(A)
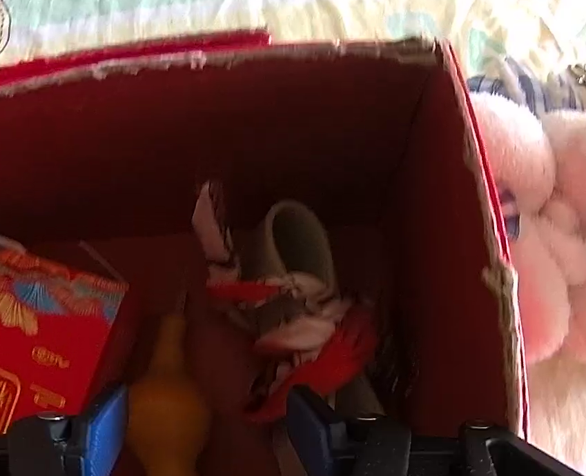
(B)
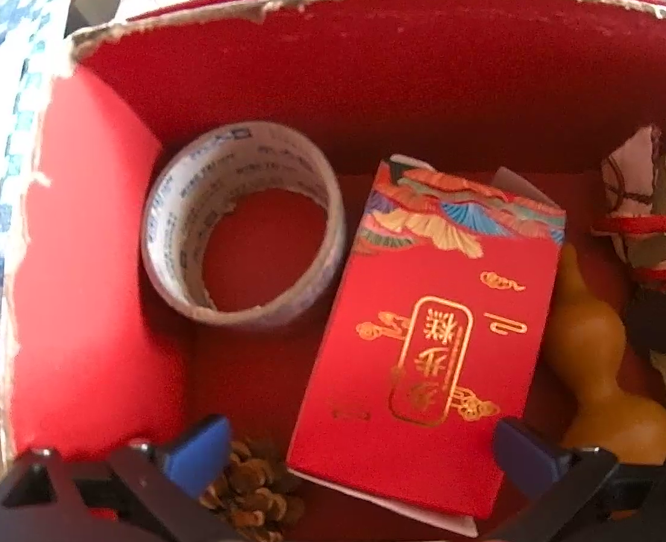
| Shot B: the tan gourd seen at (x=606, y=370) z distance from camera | 12 centimetres |
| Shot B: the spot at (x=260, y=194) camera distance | 18 centimetres |
